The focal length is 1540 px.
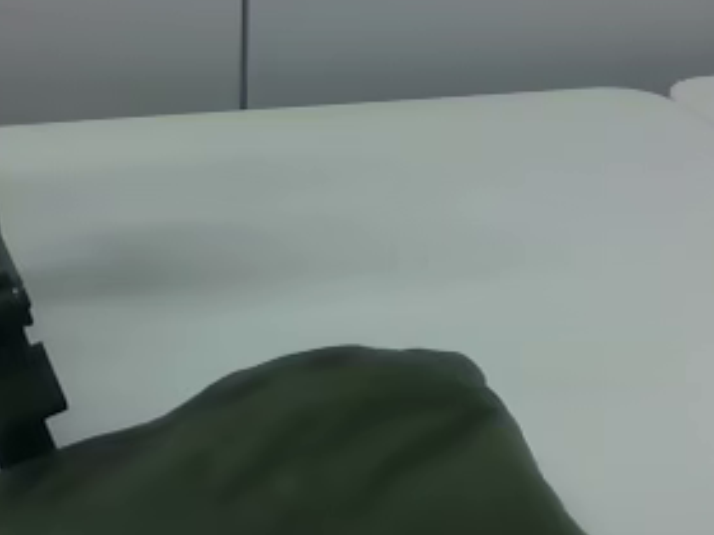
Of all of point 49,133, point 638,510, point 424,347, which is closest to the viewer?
point 638,510

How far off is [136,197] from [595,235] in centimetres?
19.1

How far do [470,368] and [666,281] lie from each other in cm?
12.0

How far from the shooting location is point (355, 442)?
0.454m

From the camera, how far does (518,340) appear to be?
540mm

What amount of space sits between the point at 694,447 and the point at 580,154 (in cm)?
27.7

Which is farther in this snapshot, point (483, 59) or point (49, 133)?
point (483, 59)

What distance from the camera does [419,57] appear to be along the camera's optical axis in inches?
33.02

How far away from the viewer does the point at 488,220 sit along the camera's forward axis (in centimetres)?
64.7

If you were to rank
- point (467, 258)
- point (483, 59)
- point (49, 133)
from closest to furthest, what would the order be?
point (467, 258), point (49, 133), point (483, 59)

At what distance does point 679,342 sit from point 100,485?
22.0cm

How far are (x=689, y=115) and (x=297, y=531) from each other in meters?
0.440

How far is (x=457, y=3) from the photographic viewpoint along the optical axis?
834mm

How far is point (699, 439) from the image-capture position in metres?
0.480

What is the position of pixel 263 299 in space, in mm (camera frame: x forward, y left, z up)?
(564, 34, -12)

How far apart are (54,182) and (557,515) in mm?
326

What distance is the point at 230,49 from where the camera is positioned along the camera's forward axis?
806mm

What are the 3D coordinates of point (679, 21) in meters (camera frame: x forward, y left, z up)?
(0.878, -0.174, 0.133)

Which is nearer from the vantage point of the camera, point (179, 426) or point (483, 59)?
point (179, 426)

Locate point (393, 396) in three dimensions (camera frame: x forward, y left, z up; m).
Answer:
(0.480, -0.012, -0.040)

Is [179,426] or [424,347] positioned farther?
[424,347]

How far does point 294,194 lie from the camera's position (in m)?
0.668

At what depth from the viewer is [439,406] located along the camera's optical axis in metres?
0.474
